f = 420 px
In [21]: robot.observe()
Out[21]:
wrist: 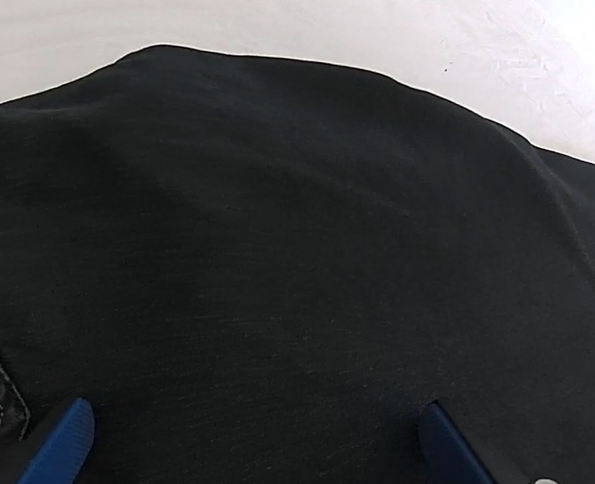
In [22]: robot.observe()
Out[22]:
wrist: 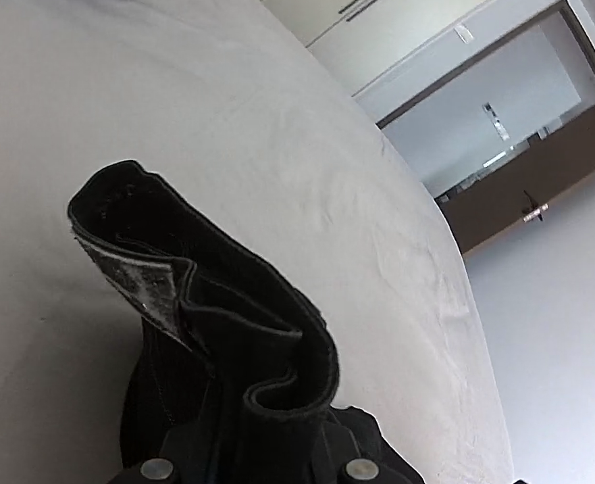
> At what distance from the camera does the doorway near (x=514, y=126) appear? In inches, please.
152.8 inches
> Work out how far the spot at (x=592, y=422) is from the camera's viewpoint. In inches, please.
62.2 inches
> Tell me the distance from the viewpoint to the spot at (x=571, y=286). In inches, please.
89.8 inches
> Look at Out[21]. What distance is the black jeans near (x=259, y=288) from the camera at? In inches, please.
4.8 inches
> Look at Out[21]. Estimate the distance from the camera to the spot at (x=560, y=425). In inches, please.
5.2 inches
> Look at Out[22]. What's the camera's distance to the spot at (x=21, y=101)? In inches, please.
9.2 inches
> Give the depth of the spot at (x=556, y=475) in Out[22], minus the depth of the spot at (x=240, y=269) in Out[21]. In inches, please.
55.2 inches
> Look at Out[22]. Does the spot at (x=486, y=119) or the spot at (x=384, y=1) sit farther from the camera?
the spot at (x=486, y=119)
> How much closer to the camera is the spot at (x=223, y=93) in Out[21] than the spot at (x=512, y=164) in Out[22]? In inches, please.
127.4 inches
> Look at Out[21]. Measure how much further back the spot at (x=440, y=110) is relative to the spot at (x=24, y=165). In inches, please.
2.5 inches
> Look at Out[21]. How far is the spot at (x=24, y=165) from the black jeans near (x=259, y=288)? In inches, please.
3.6 inches
